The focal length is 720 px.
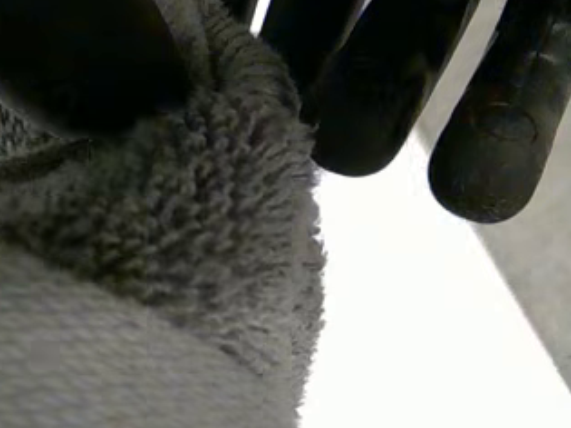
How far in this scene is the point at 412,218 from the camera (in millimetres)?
686

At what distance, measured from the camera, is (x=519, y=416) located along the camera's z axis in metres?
0.63

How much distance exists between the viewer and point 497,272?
74.9cm

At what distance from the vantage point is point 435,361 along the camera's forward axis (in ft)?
1.94

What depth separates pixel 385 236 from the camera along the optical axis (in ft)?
2.10

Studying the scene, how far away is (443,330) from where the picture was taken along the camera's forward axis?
2.044 feet

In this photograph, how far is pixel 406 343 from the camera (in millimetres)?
578

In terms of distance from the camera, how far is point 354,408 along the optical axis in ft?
1.63

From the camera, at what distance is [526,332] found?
2.361 ft
